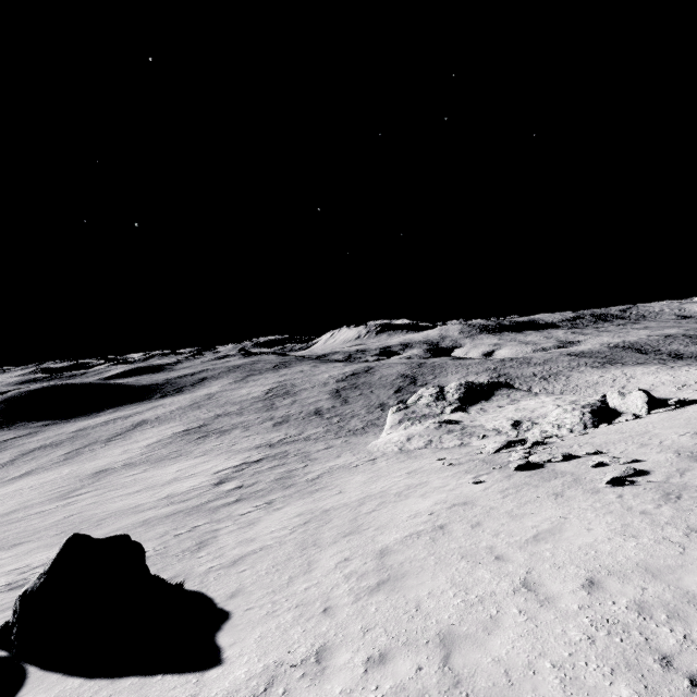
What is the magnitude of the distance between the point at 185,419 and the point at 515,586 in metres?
75.9

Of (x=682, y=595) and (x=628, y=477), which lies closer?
(x=682, y=595)

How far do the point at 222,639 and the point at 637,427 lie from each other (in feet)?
76.5

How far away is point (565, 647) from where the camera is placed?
5.09m

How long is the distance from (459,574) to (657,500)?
6203 millimetres

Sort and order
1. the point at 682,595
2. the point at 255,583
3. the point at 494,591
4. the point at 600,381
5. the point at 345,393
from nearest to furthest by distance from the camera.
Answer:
the point at 682,595
the point at 494,591
the point at 255,583
the point at 600,381
the point at 345,393

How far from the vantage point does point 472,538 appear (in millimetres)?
9594

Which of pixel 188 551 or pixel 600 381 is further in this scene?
pixel 600 381

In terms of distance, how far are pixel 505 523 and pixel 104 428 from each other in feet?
297

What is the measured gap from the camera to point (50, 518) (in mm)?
24141

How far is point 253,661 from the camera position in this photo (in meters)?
6.33

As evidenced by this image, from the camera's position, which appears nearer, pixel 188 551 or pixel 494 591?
pixel 494 591

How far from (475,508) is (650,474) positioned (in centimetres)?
587

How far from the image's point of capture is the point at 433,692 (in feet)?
15.8

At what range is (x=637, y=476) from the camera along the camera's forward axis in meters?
11.7

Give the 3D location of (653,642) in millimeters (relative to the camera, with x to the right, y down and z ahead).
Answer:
(4246, 4079, 4844)

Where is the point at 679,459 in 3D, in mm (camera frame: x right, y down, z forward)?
(11885, 3975, 12531)

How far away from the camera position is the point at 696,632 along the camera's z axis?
488 cm

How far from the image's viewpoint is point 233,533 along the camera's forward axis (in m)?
14.8

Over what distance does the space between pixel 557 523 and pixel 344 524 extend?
280 inches

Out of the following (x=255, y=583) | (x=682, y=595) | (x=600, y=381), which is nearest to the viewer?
(x=682, y=595)

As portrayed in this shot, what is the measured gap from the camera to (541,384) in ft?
203

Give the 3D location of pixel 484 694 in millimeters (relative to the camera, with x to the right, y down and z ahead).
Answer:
(1789, 4562, 4598)
